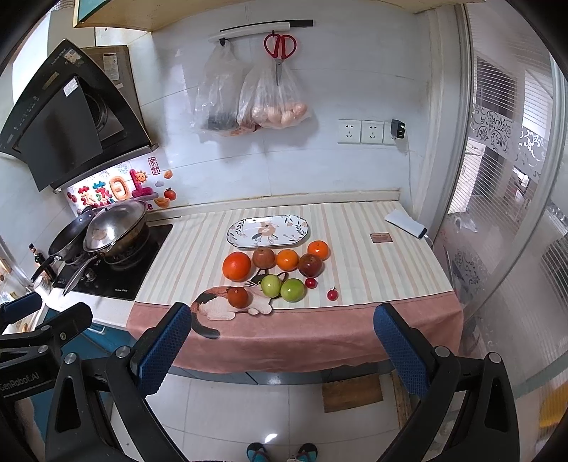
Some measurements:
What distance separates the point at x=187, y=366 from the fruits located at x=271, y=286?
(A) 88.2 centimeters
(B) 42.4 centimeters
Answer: B
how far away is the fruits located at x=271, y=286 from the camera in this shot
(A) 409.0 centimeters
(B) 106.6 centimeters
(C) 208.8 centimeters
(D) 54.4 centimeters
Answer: D
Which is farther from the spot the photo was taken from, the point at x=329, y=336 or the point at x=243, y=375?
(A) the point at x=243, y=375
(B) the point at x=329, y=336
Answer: A
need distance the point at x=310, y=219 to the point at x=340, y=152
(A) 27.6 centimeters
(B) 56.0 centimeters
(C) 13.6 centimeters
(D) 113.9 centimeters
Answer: A
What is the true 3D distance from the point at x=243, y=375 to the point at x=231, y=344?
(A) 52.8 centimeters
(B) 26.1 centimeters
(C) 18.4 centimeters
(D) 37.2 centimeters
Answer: A
